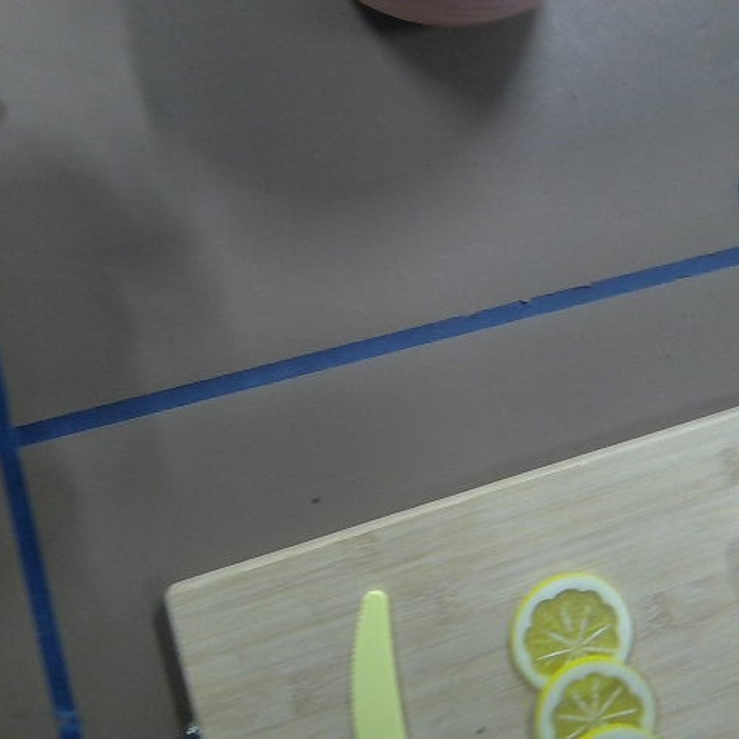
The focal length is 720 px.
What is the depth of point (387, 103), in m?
0.37
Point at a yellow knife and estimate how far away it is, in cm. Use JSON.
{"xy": [376, 707], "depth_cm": 32.8}
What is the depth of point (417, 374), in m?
0.36
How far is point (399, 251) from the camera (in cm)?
36.7
